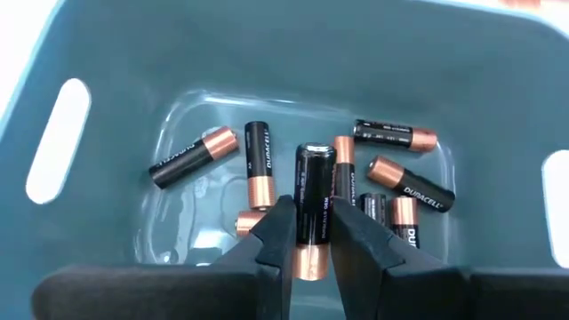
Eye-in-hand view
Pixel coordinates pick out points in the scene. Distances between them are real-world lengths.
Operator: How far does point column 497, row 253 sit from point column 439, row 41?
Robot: ~10.4 centimetres
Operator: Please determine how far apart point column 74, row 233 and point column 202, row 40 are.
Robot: ~10.1 centimetres
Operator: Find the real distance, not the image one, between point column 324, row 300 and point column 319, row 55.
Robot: ~12.5 centimetres
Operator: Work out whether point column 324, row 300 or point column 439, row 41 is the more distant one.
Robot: Point column 324, row 300
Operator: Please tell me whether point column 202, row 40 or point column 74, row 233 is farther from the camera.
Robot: Point column 202, row 40
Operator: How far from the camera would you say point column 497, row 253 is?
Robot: ~13.8 centimetres
